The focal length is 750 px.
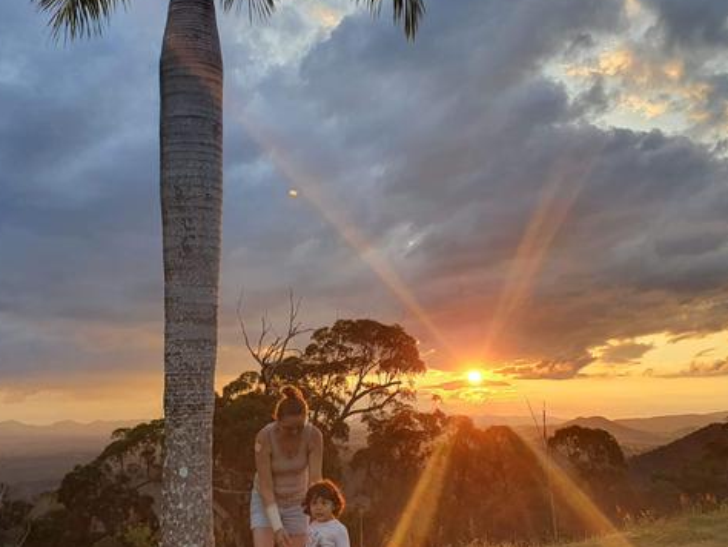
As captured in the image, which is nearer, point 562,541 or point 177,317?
point 177,317

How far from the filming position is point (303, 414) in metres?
6.17

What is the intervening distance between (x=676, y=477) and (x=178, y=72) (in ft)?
134

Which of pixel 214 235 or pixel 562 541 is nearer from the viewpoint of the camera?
pixel 214 235

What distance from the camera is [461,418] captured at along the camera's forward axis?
1313 inches

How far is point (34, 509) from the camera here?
3223cm

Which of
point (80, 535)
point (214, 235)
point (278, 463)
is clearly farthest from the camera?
point (80, 535)

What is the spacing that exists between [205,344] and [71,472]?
23.9 m

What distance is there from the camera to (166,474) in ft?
23.6

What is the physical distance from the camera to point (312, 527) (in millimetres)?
5816

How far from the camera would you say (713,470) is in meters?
40.8

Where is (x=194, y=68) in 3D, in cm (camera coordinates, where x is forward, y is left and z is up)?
(790, 175, 212)

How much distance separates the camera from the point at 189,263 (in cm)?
741

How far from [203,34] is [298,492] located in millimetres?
4833

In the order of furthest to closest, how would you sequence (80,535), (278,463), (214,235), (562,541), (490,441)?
(490,441) > (80,535) > (562,541) > (214,235) > (278,463)

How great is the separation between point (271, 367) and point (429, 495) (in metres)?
11.8

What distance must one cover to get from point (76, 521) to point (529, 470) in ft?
68.9

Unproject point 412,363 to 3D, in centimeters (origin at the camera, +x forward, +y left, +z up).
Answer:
(3035, -197, -364)

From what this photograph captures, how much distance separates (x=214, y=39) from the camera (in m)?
8.19

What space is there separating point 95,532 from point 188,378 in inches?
941

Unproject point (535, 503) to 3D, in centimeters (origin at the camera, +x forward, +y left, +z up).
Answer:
(3630, -836, -1121)

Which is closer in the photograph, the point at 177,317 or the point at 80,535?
the point at 177,317

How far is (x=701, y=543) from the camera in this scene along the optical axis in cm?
1114
